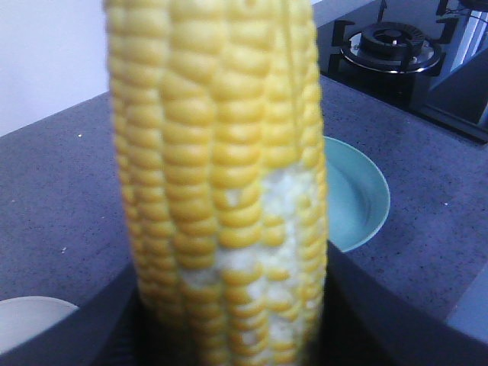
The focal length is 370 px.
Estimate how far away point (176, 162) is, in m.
0.07
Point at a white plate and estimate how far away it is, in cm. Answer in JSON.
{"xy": [27, 316], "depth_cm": 35.1}
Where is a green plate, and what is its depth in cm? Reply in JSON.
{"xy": [358, 186], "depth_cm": 47.3}
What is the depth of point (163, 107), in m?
0.07
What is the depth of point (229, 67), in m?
0.06
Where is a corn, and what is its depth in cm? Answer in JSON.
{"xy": [216, 89], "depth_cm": 6.5}
